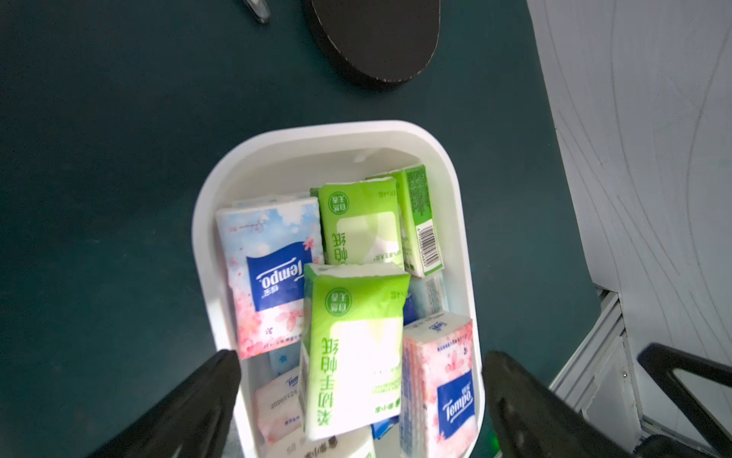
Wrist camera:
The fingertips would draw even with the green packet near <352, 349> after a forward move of 2 centimeters.
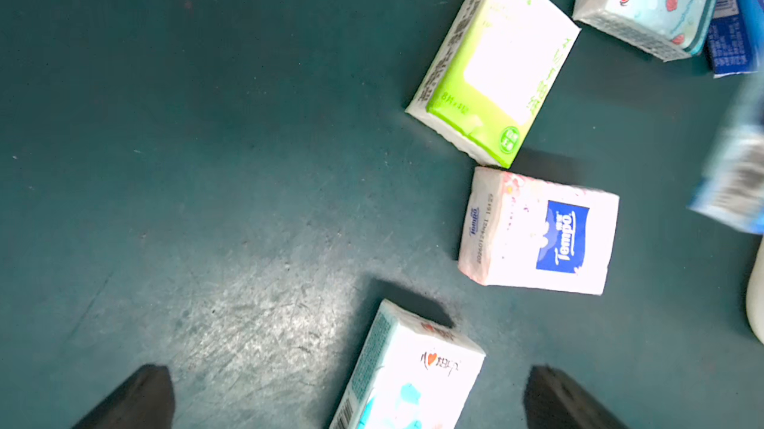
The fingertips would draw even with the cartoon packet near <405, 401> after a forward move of 6 centimeters.
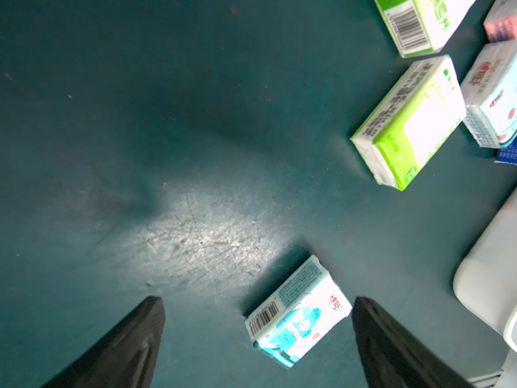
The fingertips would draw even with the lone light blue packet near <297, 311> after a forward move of 4 centimeters.
